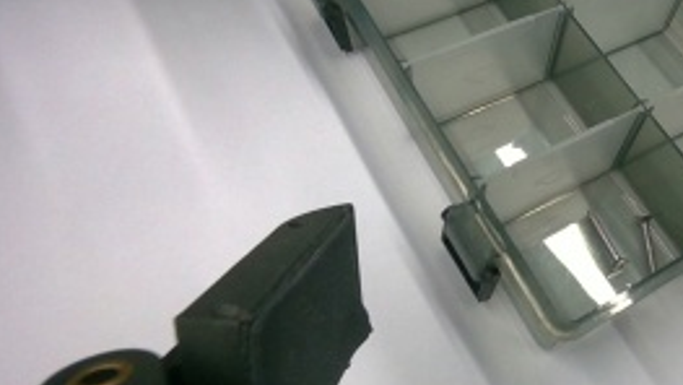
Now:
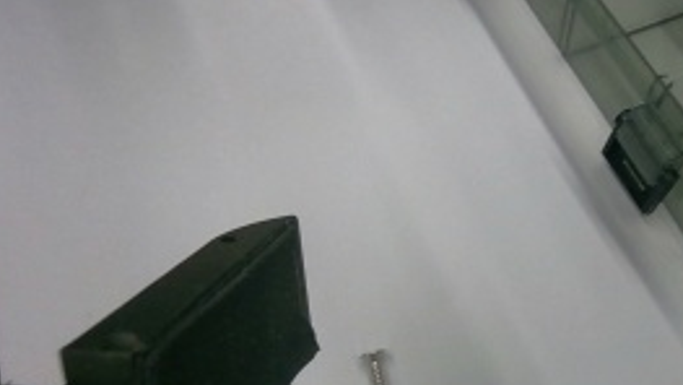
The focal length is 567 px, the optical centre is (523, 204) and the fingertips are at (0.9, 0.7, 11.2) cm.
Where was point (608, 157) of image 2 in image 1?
[447, 245]
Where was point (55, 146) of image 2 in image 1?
out of view
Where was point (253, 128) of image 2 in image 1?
[87, 231]
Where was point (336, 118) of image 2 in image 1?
[177, 214]
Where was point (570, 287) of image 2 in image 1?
[405, 381]
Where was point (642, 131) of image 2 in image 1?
[463, 230]
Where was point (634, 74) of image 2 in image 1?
[455, 171]
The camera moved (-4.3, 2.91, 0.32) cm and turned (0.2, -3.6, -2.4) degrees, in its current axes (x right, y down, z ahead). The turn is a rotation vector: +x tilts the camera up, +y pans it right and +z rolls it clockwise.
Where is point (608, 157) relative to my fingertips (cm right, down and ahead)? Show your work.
In image 1: (447, 245)
Lens distortion: small
With the camera's turn undone = (447, 245) rotated by (-0.2, 3.6, 2.4) degrees = (481, 244)
Shift in x = 481 - 608 = -127 px
Pixels from centre = 481 - 523 = -42 px
Depth = (focal length * move right - pixels from centre * move ahead) / shift = (567 * (-4.3) - (-42) * 0.32) / (-127) = (-2438.1 - (-13.44)) / (-127) = -2424.66 / (-127) = 19.1 cm
Right of the camera = (x - centre x) * depth / focal length = (608 - 523) * 19.1 / 567 = 2.9 cm
Down from the camera = (y - centre y) * depth / focal length = (157 - 204) * 19.1 / 567 = -1.6 cm
Offset = (right, down, depth) - fingertips = (2.9, -1.6, 19.1) - (0.9, 0.7, 11.2) = (2.0, -2.3, 7.9) cm
Between the fingers? no
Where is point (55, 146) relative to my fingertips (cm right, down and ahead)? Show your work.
In image 1: out of view, so can't triangulate
Depth by eye ~ 18.6 cm
Right of the camera = (x - centre x) * depth / focal length = (55 - 523) * 18.6 / 567 = -15.4 cm
Down from the camera = (y - centre y) * depth / focal length = (146 - 204) * 18.6 / 567 = -1.9 cm
Offset = (right, down, depth) - fingertips = (-15.4, -1.9, 18.6) - (0.9, 0.7, 11.2) = (-16.3, -2.6, 7.4) cm
Between the fingers? no
